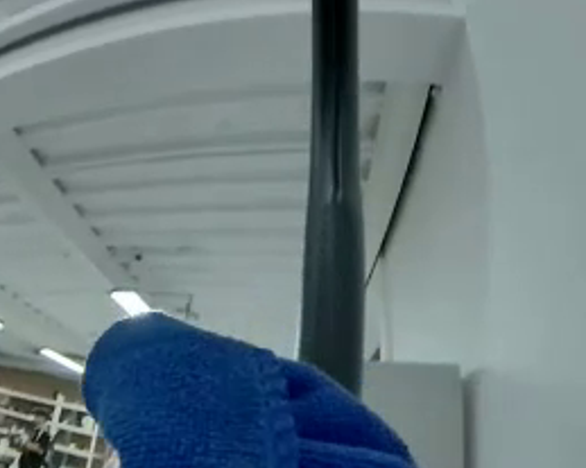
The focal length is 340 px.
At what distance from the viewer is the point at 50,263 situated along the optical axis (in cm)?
256.7

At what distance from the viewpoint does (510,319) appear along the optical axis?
27.01 inches

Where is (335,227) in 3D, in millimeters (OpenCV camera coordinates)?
(16, -3, 131)

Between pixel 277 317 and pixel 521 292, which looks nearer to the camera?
pixel 521 292

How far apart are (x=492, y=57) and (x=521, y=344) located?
652mm

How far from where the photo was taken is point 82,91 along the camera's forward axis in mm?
1048

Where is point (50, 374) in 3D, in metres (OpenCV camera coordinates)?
(-4.290, 2.408, 4.744)

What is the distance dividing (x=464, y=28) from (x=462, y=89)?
17.0 cm

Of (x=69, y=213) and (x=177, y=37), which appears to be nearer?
(x=177, y=37)

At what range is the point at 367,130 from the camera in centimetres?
157.5

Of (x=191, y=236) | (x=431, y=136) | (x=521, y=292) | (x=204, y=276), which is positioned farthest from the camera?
(x=204, y=276)

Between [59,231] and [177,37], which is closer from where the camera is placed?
[177,37]

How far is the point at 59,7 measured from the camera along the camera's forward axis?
3.380 ft

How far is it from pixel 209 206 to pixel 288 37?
1.217 m

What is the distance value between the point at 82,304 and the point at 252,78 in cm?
338.9

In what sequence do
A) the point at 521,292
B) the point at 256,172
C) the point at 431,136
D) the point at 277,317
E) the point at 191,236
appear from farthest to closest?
the point at 277,317
the point at 191,236
the point at 256,172
the point at 431,136
the point at 521,292

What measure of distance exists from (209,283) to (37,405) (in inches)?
182.81

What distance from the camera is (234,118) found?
1.527 metres

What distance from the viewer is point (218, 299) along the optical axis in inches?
119.05

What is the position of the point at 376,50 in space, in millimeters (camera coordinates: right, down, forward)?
(258, -541, 1006)

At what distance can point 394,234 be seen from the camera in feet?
5.679

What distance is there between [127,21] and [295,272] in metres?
1.962

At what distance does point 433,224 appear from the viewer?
1.214 m
